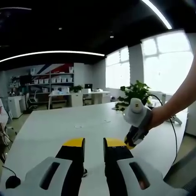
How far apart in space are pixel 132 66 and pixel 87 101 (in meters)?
2.920

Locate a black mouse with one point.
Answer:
[12,181]

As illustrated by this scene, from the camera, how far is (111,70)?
4420 millimetres

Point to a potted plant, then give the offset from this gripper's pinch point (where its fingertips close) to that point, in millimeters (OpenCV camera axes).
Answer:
(136, 92), offset (473, -126, 852)

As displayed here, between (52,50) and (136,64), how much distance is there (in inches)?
146.63

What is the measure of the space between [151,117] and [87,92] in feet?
10.479

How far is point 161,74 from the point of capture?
2006mm

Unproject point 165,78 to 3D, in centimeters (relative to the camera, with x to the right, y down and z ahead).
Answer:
(197.2, -57.1, 191.8)

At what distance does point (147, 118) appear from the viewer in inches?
8.38

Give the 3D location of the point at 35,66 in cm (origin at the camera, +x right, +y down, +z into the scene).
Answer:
(-429.7, -224.2, 454.3)

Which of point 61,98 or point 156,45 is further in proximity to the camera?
point 61,98

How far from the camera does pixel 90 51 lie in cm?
424.8

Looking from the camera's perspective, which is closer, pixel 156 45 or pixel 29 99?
pixel 156 45

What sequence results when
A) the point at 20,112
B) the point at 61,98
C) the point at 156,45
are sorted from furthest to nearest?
the point at 61,98
the point at 20,112
the point at 156,45

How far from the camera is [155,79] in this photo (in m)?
2.236

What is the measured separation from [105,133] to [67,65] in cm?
598.1

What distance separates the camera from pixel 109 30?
2394 mm

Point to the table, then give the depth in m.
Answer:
[58,130], 0.521 m

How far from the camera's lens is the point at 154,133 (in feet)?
1.498

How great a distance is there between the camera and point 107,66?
4.693 meters
